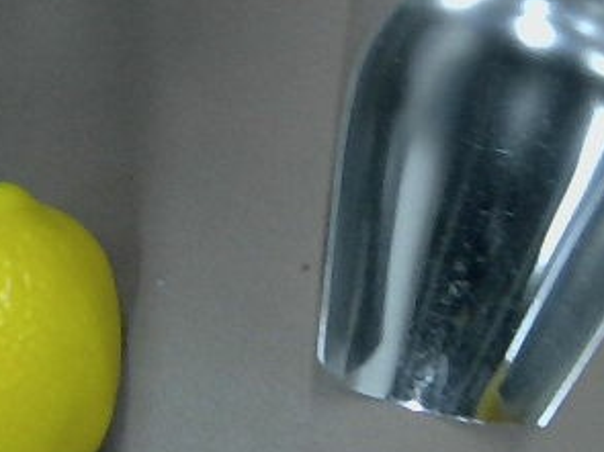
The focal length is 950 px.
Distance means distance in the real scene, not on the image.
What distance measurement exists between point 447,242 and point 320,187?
0.150ft

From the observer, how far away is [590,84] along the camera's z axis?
0.857ft

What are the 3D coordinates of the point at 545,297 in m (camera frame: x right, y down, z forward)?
(0.071, 0.021, 0.286)

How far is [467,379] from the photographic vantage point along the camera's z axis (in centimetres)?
29.8

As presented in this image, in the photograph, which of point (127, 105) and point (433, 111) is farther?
point (127, 105)

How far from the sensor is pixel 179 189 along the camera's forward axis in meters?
0.301

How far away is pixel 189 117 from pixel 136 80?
21 millimetres

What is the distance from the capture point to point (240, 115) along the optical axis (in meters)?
0.298

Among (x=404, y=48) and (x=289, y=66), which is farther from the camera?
(x=289, y=66)

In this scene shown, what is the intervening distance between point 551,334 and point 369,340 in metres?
0.054

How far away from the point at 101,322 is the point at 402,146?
97 mm

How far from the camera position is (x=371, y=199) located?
0.911 feet

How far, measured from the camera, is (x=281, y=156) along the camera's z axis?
0.987ft

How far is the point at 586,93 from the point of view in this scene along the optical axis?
26.2 centimetres

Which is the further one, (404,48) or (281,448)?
(281,448)

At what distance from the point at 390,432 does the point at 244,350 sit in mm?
54

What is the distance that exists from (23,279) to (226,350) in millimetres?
83

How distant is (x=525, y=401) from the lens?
298 mm

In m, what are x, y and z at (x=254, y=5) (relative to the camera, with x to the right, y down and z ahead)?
(-0.015, -0.070, 0.293)

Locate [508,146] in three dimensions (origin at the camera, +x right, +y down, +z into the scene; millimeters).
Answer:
(58, -23, 269)

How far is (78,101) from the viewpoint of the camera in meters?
0.295
